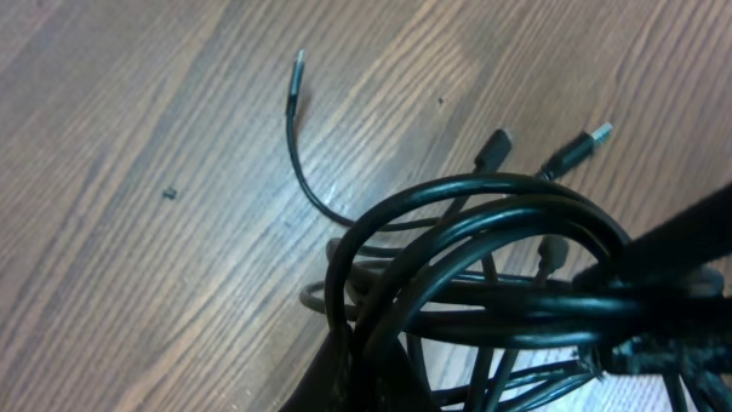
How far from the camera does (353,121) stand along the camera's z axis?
0.983ft

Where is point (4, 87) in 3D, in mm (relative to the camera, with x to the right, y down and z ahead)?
(-263, -86, 287)

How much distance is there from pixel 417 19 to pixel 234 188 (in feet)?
0.641

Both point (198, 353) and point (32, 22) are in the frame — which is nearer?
point (198, 353)

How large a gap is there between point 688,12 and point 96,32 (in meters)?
0.482

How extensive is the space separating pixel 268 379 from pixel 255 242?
0.311 feet

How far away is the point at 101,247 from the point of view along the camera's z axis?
0.904 ft

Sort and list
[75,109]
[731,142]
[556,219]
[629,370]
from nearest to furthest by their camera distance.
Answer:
[629,370] < [556,219] < [75,109] < [731,142]

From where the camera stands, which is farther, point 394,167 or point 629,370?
point 394,167

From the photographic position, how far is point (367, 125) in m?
0.300

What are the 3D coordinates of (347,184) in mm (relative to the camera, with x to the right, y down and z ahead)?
(-14, -16, 293)

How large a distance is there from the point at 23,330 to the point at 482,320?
1.065 feet

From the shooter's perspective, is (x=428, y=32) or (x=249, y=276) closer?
(x=249, y=276)

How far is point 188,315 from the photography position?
0.273 metres

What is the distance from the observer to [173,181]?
28.5cm

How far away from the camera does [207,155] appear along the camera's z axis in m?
0.289

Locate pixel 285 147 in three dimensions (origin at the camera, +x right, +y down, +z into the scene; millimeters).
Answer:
(-60, -44, 294)

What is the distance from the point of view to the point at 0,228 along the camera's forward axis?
10.77 inches

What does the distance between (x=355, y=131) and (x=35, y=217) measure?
0.234 metres

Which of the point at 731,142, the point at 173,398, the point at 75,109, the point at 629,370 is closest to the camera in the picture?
the point at 629,370

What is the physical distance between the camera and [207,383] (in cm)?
26.7

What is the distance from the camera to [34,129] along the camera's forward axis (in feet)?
0.932

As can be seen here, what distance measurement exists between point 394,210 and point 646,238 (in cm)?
5.3
